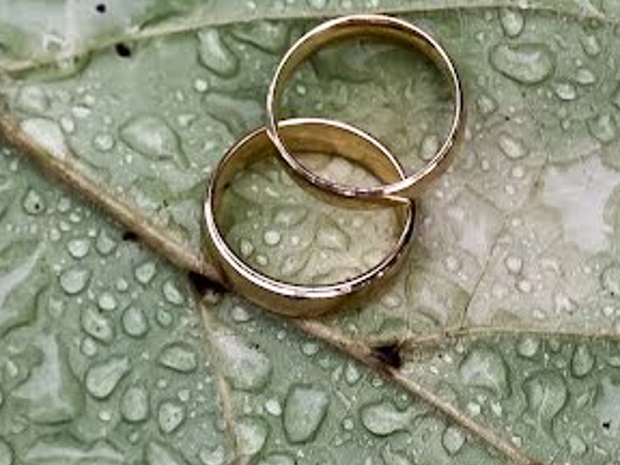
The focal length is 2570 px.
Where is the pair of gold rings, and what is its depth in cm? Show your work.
Pixel: (321, 184)
Opposite edges: (259, 304), (407, 22)
Apparent size = sqrt((407 - 259)^2 + (304 - 22)^2) = 318 px
Actual size ≈ 3.3 cm
Distance = focal length * actual size / apparent size = 2570 * 3.3 / 318 = 26.7 cm
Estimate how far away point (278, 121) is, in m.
0.266
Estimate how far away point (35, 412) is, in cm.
26.1
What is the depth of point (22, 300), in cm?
26.2
